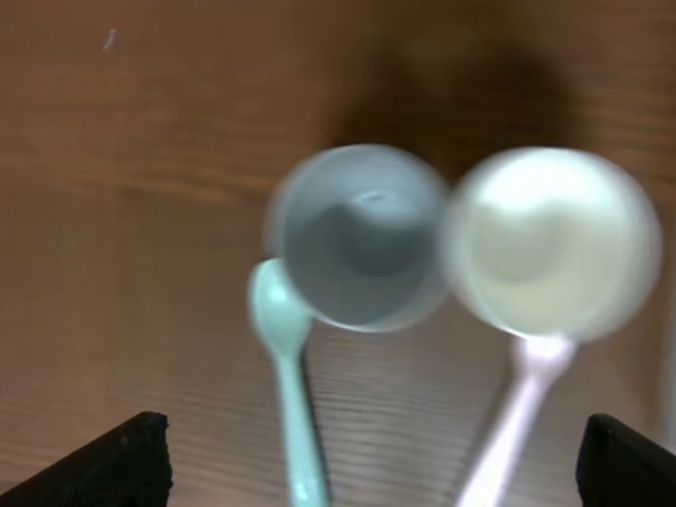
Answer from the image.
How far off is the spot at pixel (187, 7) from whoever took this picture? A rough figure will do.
Roughly 12in.
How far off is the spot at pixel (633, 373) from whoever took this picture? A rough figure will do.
Roughly 11in.
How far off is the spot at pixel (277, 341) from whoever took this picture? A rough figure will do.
Roughly 12in.
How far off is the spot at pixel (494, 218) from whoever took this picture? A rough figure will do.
Roughly 8in.
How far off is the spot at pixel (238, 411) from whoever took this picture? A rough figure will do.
Roughly 12in.
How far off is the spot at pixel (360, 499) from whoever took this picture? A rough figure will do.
Roughly 12in.
